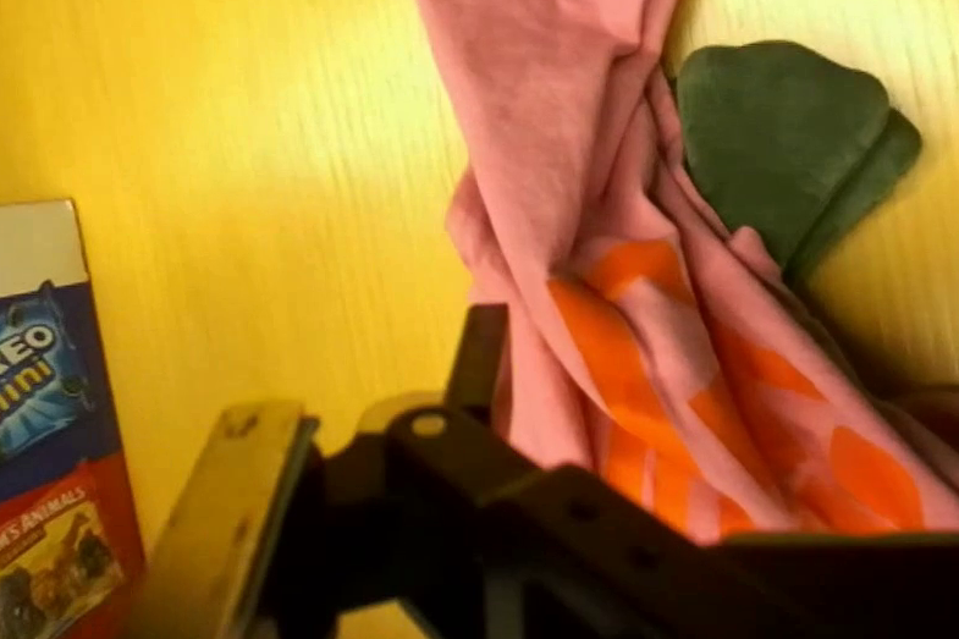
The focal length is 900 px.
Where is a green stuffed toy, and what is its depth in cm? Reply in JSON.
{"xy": [777, 141], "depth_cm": 29.1}
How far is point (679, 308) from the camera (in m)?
0.25
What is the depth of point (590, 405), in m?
0.26
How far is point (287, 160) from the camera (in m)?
0.38
